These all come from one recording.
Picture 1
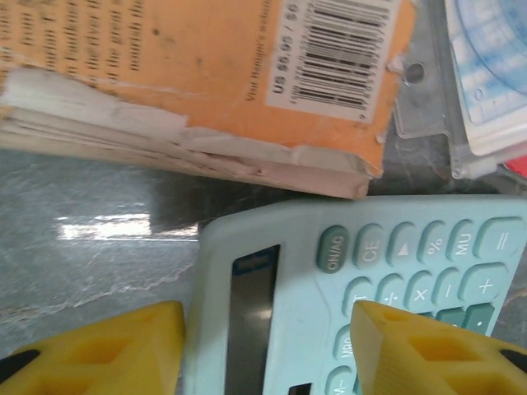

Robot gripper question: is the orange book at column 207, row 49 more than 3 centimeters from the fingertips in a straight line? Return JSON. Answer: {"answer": true}
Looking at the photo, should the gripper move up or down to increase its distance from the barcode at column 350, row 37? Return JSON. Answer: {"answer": "down"}
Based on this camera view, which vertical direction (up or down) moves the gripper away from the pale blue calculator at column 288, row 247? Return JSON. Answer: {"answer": "down"}
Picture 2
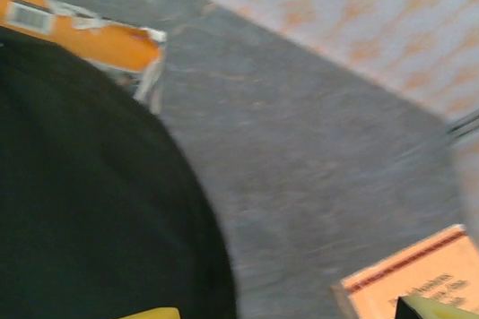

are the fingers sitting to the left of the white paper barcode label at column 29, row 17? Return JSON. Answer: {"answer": false}
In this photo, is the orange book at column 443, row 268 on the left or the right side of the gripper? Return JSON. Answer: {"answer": "right"}
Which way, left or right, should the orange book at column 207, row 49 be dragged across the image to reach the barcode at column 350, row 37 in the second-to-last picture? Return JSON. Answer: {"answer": "right"}
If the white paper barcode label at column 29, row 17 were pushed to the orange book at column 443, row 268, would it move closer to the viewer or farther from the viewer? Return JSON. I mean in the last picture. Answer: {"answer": "closer"}
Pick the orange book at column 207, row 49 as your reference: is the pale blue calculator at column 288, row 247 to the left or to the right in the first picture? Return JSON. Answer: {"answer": "right"}
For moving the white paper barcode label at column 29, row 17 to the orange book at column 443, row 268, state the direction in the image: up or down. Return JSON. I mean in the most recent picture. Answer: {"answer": "down"}
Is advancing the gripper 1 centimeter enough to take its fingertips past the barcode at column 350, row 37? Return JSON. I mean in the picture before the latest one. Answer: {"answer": false}
